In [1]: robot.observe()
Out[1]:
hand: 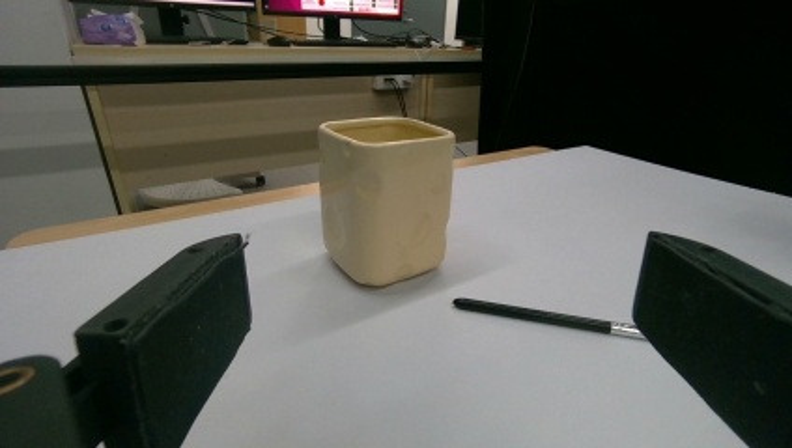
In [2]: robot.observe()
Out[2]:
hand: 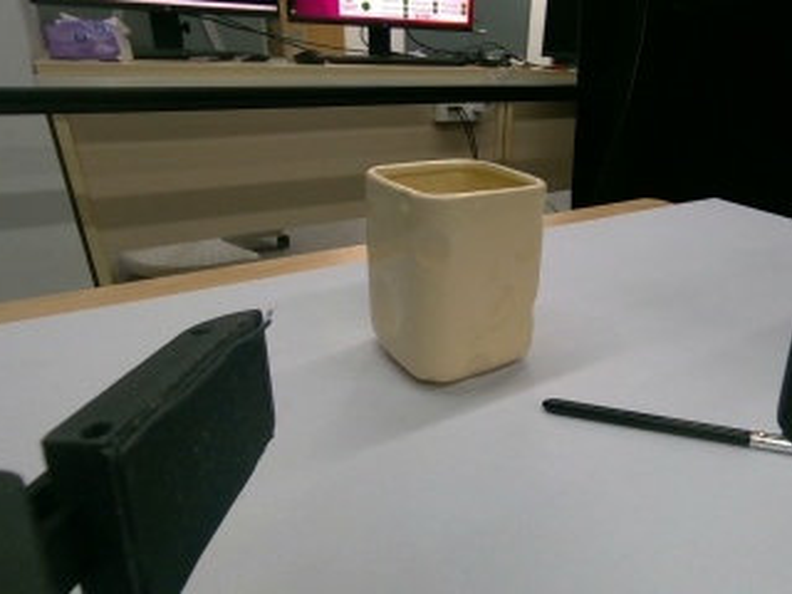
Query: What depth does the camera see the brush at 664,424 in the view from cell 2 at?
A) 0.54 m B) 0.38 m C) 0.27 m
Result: C)
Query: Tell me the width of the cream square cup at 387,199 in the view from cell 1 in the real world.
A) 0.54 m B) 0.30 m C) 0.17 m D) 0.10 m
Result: D)
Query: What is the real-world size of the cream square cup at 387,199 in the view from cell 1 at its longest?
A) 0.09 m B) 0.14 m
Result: B)
